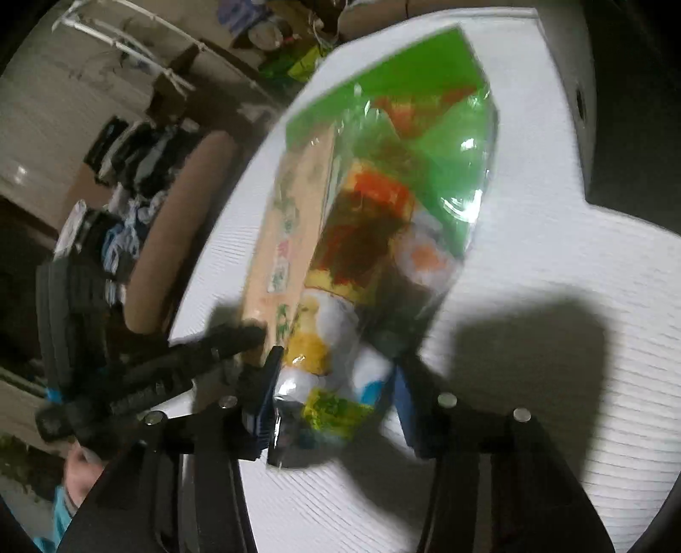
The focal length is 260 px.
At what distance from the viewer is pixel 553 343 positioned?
0.219ft

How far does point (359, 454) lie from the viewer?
10.0 centimetres

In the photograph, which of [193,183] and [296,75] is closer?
[193,183]

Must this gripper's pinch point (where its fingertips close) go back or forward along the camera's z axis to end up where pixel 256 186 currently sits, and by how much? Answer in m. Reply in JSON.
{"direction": "forward", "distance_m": 0.145}

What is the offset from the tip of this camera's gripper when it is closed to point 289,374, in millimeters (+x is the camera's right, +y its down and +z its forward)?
(-17, -3, -40)

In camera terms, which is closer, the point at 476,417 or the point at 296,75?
the point at 476,417

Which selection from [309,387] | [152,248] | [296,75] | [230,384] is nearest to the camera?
[309,387]

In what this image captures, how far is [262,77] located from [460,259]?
1.339 m

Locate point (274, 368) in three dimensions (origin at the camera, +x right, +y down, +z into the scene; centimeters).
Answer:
(-2.3, 3.3, 9.4)

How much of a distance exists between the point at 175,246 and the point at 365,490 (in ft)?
2.599

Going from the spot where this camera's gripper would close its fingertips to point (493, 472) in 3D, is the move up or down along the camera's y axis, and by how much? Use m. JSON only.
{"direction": "down", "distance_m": 0.019}

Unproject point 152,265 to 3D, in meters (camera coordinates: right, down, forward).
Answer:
(-0.546, -0.052, 0.648)

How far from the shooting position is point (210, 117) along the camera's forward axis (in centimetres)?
69.0

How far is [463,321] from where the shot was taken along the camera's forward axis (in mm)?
94

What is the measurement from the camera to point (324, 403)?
8.9 centimetres

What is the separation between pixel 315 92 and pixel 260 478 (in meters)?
0.425

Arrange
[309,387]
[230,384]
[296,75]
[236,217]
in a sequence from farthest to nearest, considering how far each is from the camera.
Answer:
[296,75]
[236,217]
[230,384]
[309,387]

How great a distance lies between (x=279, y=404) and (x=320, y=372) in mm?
20

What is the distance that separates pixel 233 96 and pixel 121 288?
110.4 cm

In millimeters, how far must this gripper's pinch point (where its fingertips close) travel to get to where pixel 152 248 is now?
771

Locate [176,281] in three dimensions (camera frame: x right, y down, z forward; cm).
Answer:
(-48.9, -0.3, 70.7)

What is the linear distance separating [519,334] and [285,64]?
1543 millimetres

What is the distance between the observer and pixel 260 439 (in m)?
0.071

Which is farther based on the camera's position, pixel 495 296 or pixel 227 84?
pixel 227 84

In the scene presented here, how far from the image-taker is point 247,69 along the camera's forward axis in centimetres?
87.2

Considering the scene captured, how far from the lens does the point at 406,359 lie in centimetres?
9.5

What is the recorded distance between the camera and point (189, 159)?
696mm
